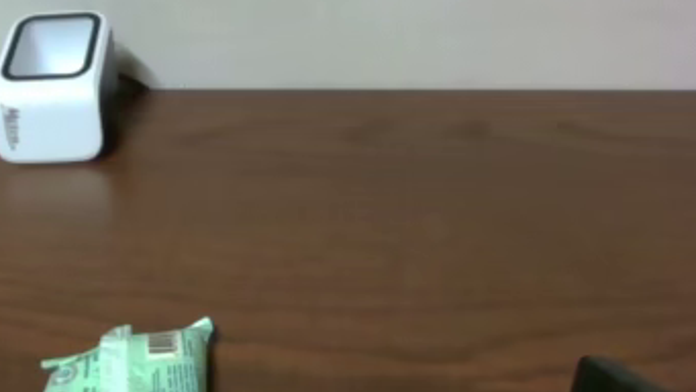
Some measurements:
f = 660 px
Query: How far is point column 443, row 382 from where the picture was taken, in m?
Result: 0.325 metres.
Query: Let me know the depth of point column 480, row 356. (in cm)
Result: 34.1 centimetres.
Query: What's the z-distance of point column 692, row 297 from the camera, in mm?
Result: 388 millimetres.
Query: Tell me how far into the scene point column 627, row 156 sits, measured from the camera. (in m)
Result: 0.518 metres.
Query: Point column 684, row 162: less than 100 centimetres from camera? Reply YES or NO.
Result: YES.
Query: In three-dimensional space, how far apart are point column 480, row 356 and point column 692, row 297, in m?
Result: 0.128 metres.
